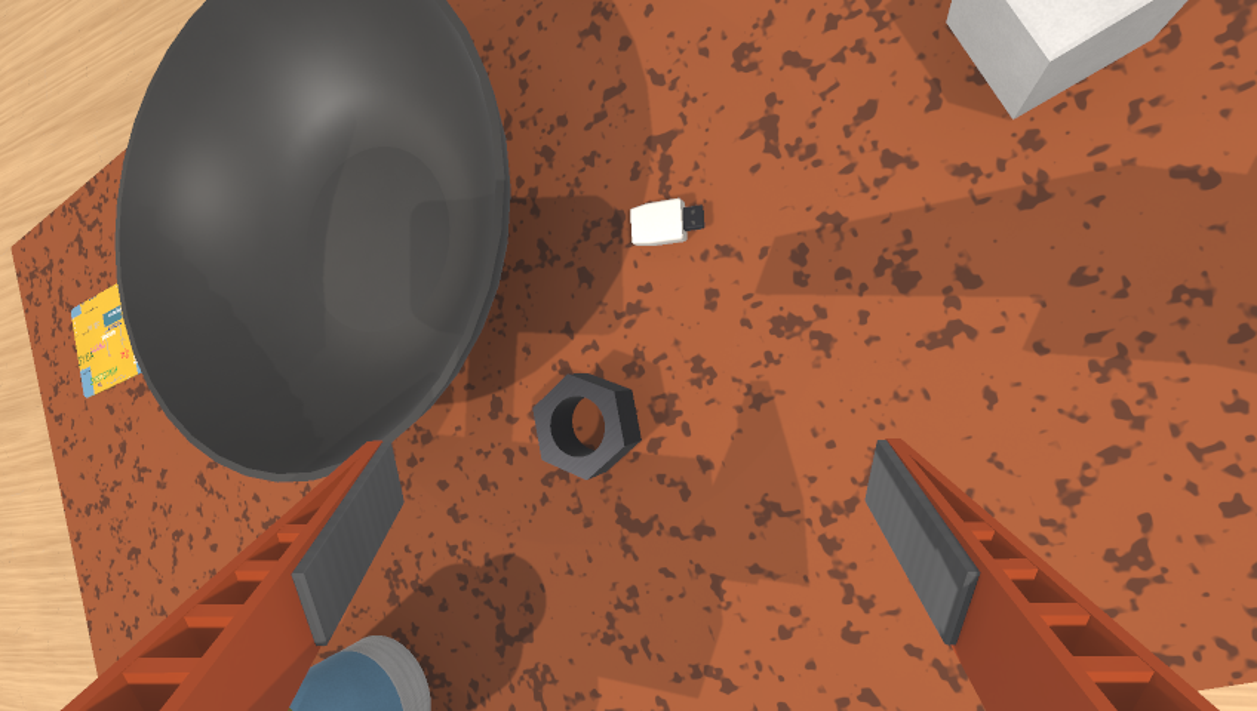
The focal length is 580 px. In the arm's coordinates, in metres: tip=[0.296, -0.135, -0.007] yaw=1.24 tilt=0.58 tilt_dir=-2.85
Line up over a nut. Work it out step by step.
Nut: pixel (564, 436)
Spot straight below the gripper: (721, 429)
Offset right in the image ≈ -0.056 m
Offset up in the image ≈ -0.003 m
Image right, in the arm's axes = (cos(yaw), sin(yaw)) = (cos(1.24), sin(1.24)) = (0.325, 0.946)
Image up, in the arm's axes = (-sin(yaw), cos(yaw)) = (-0.946, 0.325)
Move = offset right × image right + offset up × image up = -0.056 × (0.325, 0.946) + (-0.003) × (-0.946, 0.325) = (-0.015, -0.054) m
Goal = tip + move = (0.296, -0.135) + (-0.015, -0.054) = (0.281, -0.189) m
Length of the move = √((-0.015)² + (-0.054)²) = 0.056 m
Already lined up (within 0.02 m)? 0.056 ≥ 0.02, so no
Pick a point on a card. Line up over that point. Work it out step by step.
Card: pixel (103, 342)
Spot straight below the gripper: (721, 429)
Offset right in the image ≈ -0.352 m
Offset up in the image ≈ 0.037 m
Image right, in the arm's axes = (cos(yaw), sin(yaw)) = (cos(1.24), sin(1.24)) = (0.325, 0.946)
Image up, in the arm's axes = (-sin(yaw), cos(yaw)) = (-0.946, 0.325)
Move = offset right × image right + offset up × image up = -0.352 × (0.325, 0.946) + 0.037 × (-0.946, 0.325) = (-0.149, -0.321) m
Goal = tip + move = (0.296, -0.135) + (-0.149, -0.321) = (0.147, -0.456) m
Length of the move = √((-0.149)² + (-0.321)²) = 0.354 m
Already lined up (within 0.02 m)? 0.354 ≥ 0.02, so no
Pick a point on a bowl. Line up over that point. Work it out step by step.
Bowl: pixel (310, 225)
Spot straight below the gripper: (721, 429)
Offset right in the image ≈ -0.188 m
Offset up in the image ≈ 0.087 m
Image right, in the arm's axes = (cos(yaw), sin(yaw)) = (cos(1.24), sin(1.24)) = (0.325, 0.946)
Image up, in the arm's axes = (-sin(yaw), cos(yaw)) = (-0.946, 0.325)
Move = offset right × image right + offset up × image up = -0.188 × (0.325, 0.946) + 0.087 × (-0.946, 0.325) = (-0.143, -0.150) m
Goal = tip + move = (0.296, -0.135) + (-0.143, -0.150) = (0.153, -0.285) m
Length of the move = √((-0.143)² + (-0.150)²) = 0.207 m
Already lined up (within 0.02 m)? 0.207 ≥ 0.02, so no
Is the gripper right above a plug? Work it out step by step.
Plug: pixel (664, 222)
Spot straight below the gripper: (721, 429)
Offset right in the image ≈ -0.018 m
Offset up in the image ≈ 0.071 m
Image right, in the arm's axes = (cos(yaw), sin(yaw)) = (cos(1.24), sin(1.24)) = (0.325, 0.946)
Image up, in the arm's axes = (-sin(yaw), cos(yaw)) = (-0.946, 0.325)
Move = offset right × image right + offset up × image up = -0.018 × (0.325, 0.946) + 0.071 × (-0.946, 0.325) = (-0.073, 0.006) m
Goal = tip + move = (0.296, -0.135) + (-0.073, 0.006) = (0.223, -0.129) m
Length of the move = √((-0.073)² + 0.006²) = 0.073 m
Lined up (within 0.02 m)? 0.073 ≥ 0.02, so no
